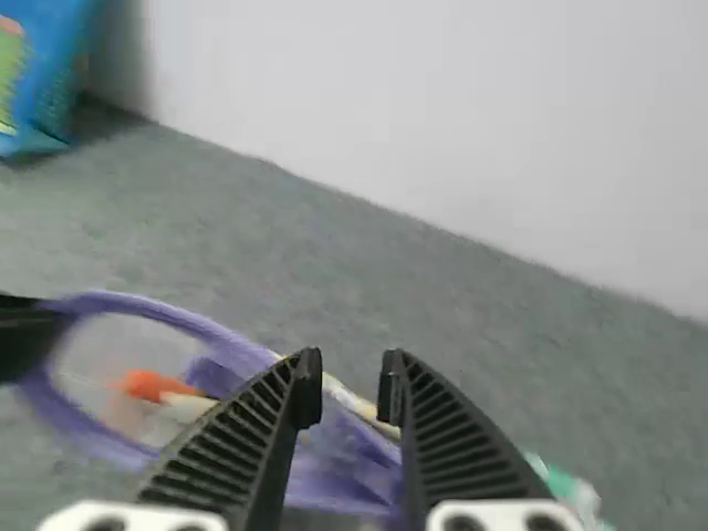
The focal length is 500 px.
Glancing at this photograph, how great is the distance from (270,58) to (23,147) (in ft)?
0.914

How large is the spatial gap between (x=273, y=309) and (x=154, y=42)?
36.4cm

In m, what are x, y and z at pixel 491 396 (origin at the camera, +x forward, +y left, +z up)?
(0.357, -0.091, -0.093)

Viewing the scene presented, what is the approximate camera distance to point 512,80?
1.380ft

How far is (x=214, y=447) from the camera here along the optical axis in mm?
87

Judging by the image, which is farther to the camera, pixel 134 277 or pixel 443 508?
pixel 134 277

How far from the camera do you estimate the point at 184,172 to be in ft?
1.724

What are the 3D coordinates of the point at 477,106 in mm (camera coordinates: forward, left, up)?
(447, -101, 142)

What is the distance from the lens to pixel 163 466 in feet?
0.265

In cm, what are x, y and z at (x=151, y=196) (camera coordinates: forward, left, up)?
(49.3, 21.0, 6.8)

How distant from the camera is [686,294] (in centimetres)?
44.4

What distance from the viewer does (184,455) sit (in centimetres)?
8.5

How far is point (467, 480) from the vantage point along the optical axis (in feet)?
0.262

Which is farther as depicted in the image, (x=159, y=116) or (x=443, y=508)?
(x=159, y=116)

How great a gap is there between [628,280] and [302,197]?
0.318 meters

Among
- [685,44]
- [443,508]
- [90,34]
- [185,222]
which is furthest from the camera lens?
[90,34]

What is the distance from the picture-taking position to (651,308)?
16.90 inches

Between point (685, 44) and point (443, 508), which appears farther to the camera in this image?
point (685, 44)

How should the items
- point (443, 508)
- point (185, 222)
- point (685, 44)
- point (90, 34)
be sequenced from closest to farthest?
point (443, 508), point (685, 44), point (185, 222), point (90, 34)

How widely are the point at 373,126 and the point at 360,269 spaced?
0.160 m

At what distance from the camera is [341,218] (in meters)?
0.488

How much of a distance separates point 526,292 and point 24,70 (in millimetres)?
546

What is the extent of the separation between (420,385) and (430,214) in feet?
1.414
